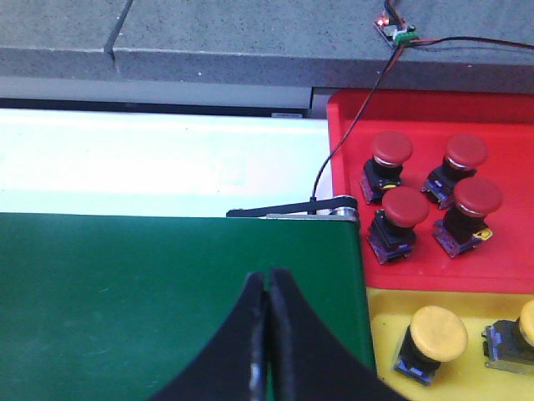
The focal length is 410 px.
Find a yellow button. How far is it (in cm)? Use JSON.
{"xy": [438, 332], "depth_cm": 28.1}
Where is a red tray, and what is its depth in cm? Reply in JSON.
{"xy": [429, 117], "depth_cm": 50.1}
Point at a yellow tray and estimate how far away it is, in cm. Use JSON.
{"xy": [462, 379], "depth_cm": 33.2}
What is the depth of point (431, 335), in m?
0.28
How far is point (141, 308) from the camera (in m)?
0.30
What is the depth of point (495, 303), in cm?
35.1
